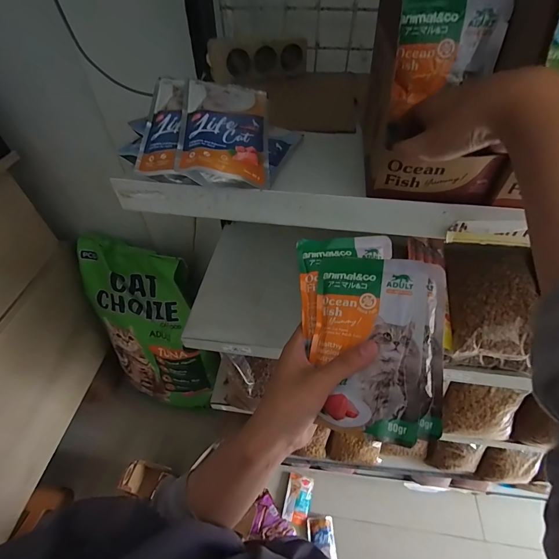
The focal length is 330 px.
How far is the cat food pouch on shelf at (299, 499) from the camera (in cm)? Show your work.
Endpoints: (303, 475), (293, 524)
True size ≈ 18.2 cm
Apparent size = sqrt((303 - 293)^2 + (524 - 475)^2) = 50 px
Distance from the camera = focal length * true size / apparent size = 330 * 18.2 / 50 = 120.1 cm
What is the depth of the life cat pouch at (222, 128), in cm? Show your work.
Endpoints: (221, 85), (221, 186)
True size ≈ 10.2 cm
Apparent size = 186 - 85 = 101 px
Distance from the camera = focal length * true size / apparent size = 330 * 10.2 / 101 = 33.3 cm
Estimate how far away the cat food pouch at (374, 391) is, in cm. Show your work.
Endpoints: (387, 260), (381, 440)
True size ≈ 15.4 cm
Apparent size = sqrt((387 - 381)^2 + (440 - 260)^2) = 180 px
Distance from the camera = focal length * true size / apparent size = 330 * 15.4 / 180 = 28.2 cm
